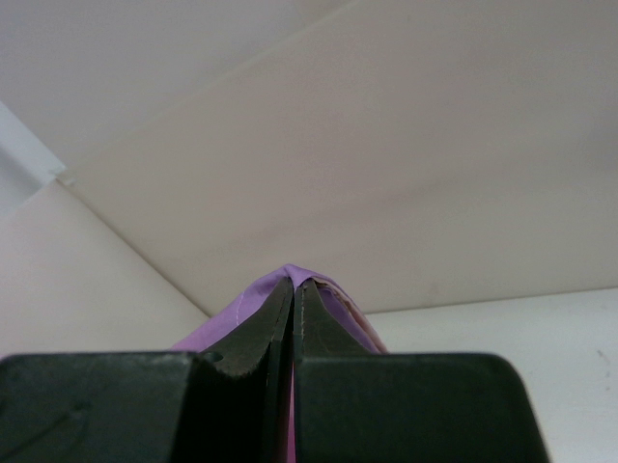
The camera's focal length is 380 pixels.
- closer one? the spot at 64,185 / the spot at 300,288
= spot at 300,288
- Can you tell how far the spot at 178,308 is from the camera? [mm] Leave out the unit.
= 982
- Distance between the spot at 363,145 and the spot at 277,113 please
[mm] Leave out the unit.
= 136
